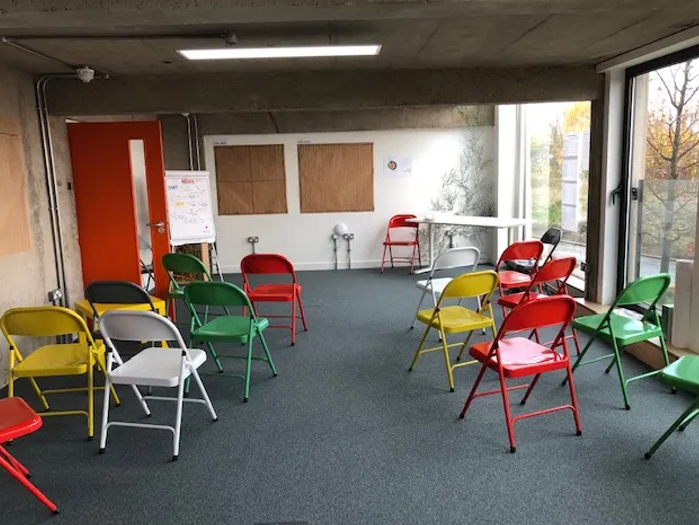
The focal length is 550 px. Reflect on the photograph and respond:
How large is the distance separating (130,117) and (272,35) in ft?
15.2

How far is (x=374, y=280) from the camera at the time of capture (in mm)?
7636

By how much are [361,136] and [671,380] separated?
249 inches

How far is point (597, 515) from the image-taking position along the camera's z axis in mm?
2391

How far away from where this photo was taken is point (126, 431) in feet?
10.9

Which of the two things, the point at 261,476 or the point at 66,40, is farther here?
the point at 66,40

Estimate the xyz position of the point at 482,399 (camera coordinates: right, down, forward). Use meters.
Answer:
(0.87, 0.90, 3.61)

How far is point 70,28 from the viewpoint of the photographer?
11.3 feet

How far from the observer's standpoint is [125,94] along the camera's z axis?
500cm

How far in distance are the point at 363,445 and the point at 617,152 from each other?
379 centimetres

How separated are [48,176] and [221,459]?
10.6 ft

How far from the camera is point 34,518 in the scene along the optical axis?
2496mm

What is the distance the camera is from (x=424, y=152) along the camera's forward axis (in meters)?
8.38

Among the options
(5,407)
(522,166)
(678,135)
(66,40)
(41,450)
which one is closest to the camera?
(5,407)

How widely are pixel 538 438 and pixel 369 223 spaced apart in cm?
576

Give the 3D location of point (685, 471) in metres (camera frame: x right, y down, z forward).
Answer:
(1.65, 1.03, 2.71)

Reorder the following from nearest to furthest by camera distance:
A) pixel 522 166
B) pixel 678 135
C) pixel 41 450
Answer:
1. pixel 41 450
2. pixel 678 135
3. pixel 522 166

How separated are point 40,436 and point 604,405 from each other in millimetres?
3458

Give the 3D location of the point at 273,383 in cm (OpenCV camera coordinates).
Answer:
(-55, 88, 403)

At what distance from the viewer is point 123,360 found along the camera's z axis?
450 centimetres

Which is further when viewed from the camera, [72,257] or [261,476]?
[72,257]

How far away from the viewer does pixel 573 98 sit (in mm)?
5204

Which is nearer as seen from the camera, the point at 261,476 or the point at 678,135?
the point at 261,476
